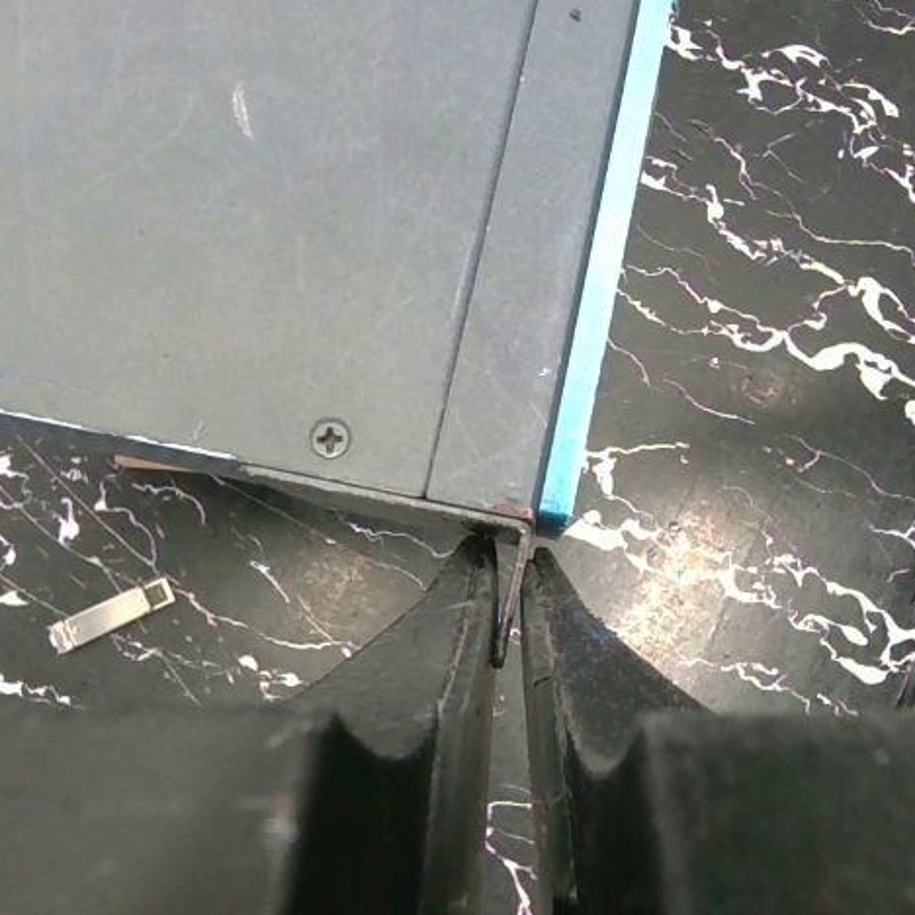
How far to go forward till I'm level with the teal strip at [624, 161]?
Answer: 1.1 inches.
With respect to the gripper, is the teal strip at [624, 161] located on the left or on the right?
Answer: Right.
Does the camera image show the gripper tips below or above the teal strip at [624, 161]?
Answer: Below.
